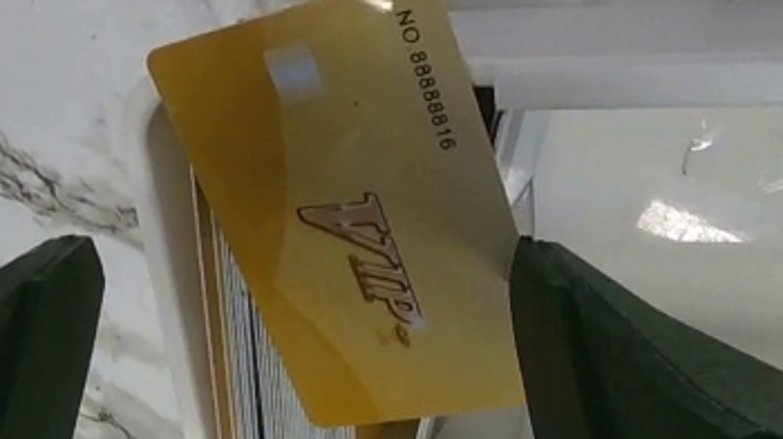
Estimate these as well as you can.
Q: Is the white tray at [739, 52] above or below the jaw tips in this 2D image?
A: Above.
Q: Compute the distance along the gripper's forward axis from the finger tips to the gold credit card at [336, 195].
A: About 12 millimetres.
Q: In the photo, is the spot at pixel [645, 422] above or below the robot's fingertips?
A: Below.
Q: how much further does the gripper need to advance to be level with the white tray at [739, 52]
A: About 15 millimetres.
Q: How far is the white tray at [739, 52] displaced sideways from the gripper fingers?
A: Right 67 millimetres.
